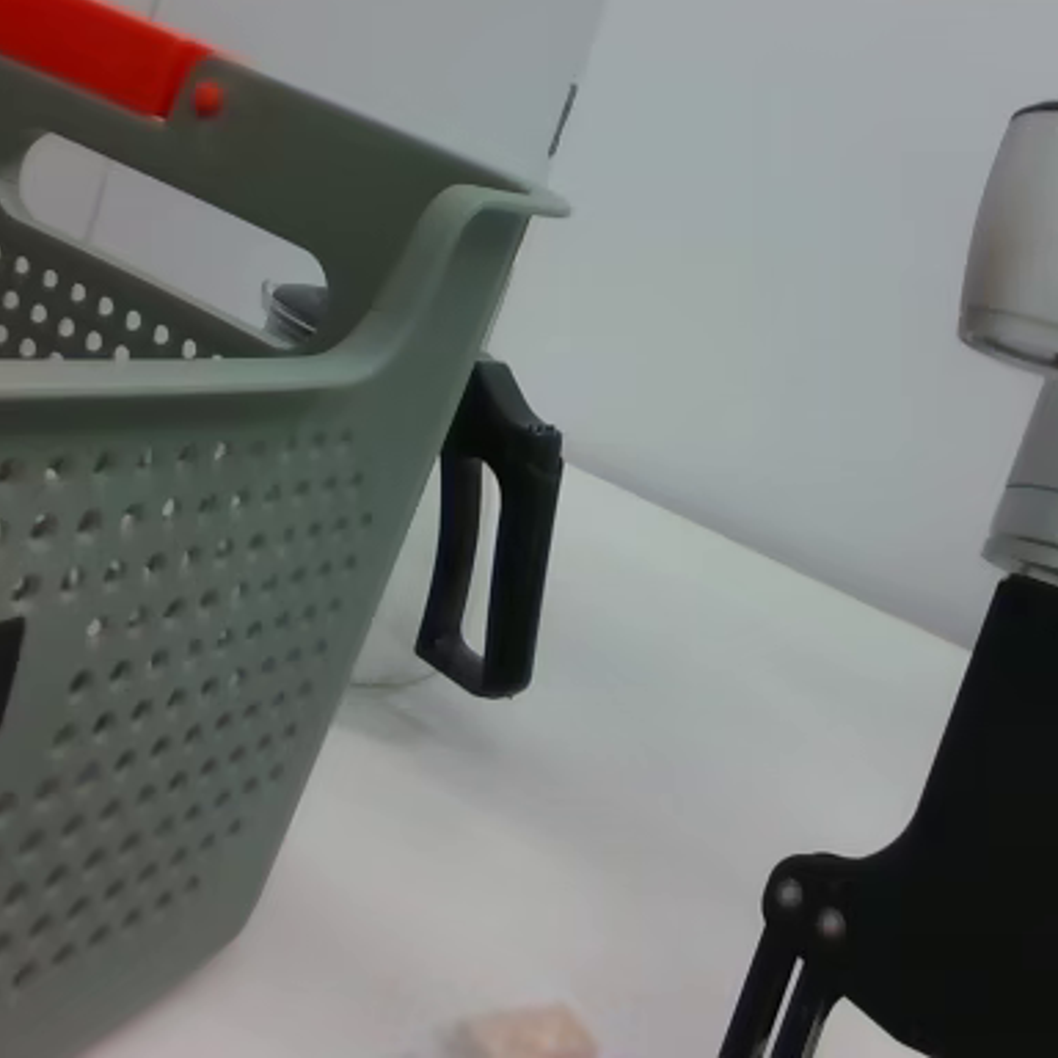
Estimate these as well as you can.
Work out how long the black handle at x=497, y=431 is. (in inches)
Maybe 4.1 inches.

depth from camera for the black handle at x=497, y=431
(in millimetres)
It's roughly 535 millimetres from the lens.

